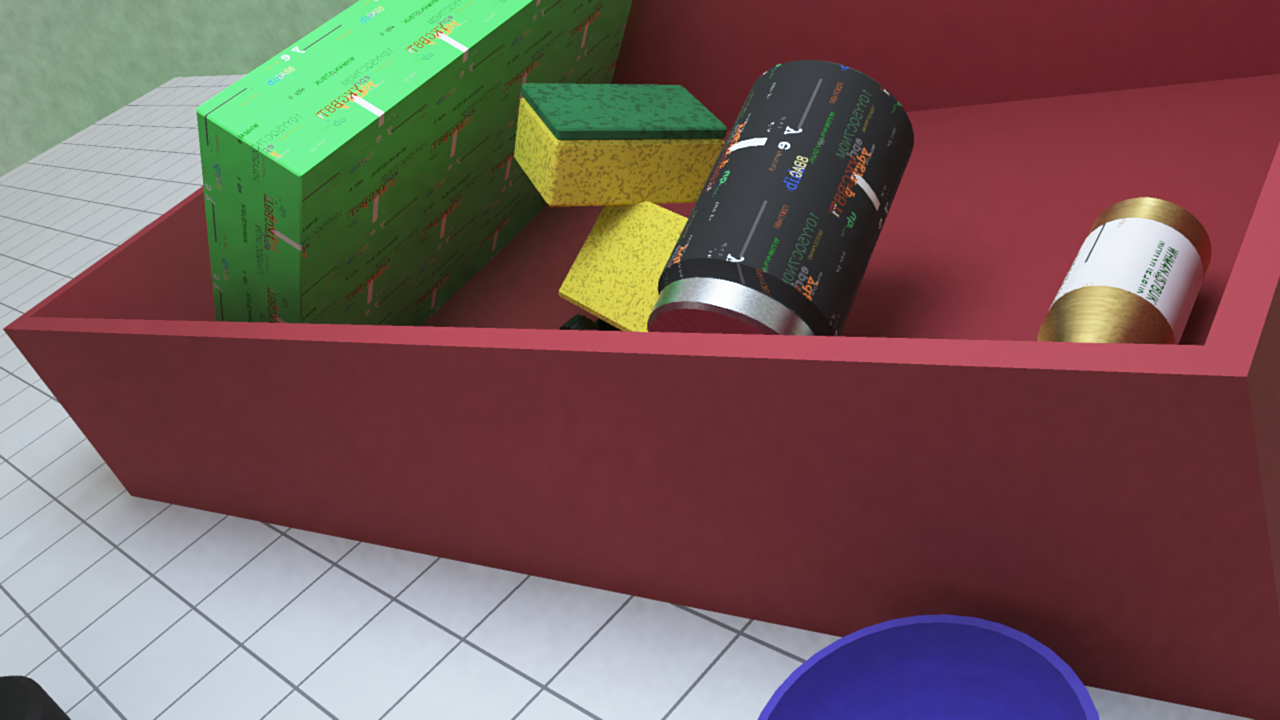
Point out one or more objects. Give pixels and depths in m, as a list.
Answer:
- sponge [616,143]: 0.549 m
- jar [789,207]: 0.453 m

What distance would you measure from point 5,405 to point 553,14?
0.540m

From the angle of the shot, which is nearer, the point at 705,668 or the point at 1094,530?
the point at 1094,530

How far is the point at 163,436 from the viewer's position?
61.3 centimetres

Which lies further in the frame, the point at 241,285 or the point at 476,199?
the point at 476,199

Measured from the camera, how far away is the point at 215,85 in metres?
1.606

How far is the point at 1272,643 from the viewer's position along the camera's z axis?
0.309m

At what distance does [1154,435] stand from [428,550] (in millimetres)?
336

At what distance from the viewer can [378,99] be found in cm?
54.6

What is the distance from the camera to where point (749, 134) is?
48.1cm

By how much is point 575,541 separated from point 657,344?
0.400 ft

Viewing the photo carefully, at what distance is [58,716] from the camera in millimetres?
504

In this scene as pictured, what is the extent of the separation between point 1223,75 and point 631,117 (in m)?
0.310

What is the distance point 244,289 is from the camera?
0.594 m

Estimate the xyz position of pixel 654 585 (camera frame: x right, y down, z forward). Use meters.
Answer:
(0.005, 0.085, 0.451)

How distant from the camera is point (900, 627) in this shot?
1.165ft

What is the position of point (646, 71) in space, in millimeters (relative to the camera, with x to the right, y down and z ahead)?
(4, -195, 812)
